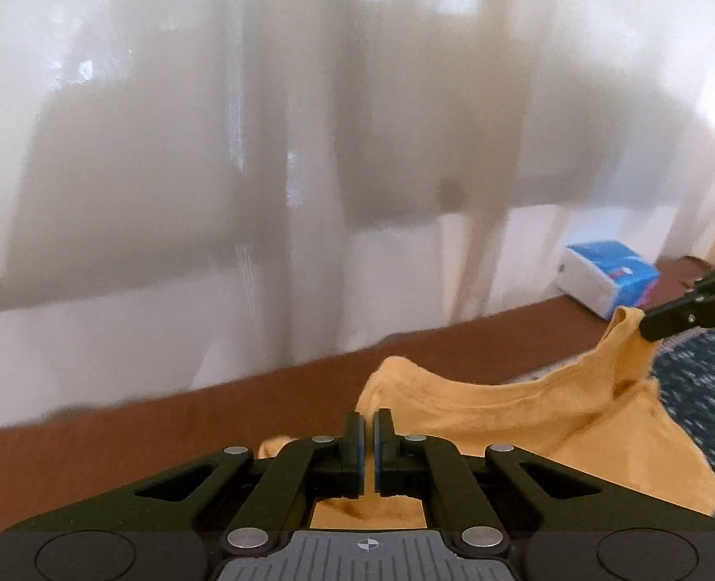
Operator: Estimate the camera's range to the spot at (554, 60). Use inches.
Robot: about 10.7 in
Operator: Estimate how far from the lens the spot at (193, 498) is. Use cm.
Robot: about 6.5 cm
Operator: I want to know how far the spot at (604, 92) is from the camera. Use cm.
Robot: about 31.4 cm
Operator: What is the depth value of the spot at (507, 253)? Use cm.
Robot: about 40.3 cm
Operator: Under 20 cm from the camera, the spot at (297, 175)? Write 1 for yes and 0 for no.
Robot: 0
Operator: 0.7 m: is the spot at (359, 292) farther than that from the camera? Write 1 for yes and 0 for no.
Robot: 0
